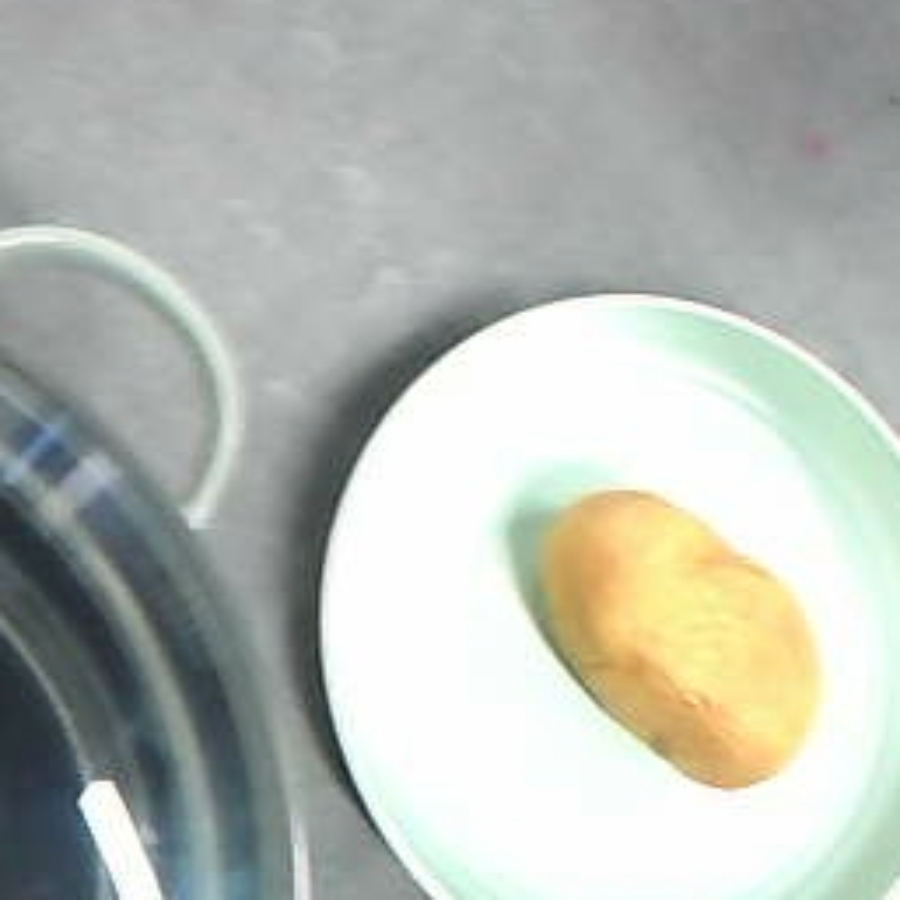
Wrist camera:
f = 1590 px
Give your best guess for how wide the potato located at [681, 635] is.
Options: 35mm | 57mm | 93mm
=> 57mm
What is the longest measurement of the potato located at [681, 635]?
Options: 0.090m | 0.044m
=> 0.090m
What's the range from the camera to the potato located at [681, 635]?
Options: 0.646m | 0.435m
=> 0.435m
